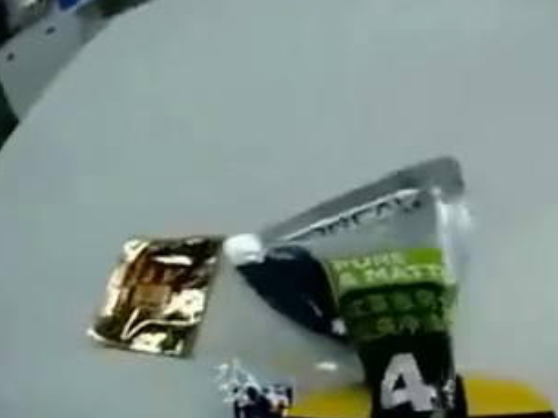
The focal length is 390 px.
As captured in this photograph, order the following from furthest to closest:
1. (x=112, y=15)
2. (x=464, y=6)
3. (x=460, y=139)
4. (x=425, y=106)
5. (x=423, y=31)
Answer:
(x=112, y=15) → (x=464, y=6) → (x=423, y=31) → (x=425, y=106) → (x=460, y=139)

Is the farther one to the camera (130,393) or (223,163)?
(223,163)

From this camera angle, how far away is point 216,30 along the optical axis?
0.45 meters

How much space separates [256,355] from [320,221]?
0.06 meters

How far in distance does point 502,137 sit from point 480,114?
2.6 centimetres

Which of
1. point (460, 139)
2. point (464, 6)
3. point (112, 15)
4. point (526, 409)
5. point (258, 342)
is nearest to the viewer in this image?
point (526, 409)

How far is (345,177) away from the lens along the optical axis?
196mm

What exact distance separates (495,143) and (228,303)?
6.29 inches

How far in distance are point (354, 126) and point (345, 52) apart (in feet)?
0.38

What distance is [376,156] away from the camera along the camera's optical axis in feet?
0.66

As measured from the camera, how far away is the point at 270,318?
153 millimetres

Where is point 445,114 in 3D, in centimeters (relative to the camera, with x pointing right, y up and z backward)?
(9.8, 5.8, -21.2)

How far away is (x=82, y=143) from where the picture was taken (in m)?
0.33

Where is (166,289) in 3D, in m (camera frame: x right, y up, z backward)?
(-0.056, -0.037, -0.180)

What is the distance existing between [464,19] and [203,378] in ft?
1.20

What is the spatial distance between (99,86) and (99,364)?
383 millimetres

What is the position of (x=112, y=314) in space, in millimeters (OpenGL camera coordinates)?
(-89, -51, -181)

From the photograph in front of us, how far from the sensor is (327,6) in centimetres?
41.1

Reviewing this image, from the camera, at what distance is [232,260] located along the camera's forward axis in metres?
0.16

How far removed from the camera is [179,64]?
0.39 meters

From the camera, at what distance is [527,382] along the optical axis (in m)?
0.10

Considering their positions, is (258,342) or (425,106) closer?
(258,342)

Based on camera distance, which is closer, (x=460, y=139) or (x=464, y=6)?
(x=460, y=139)
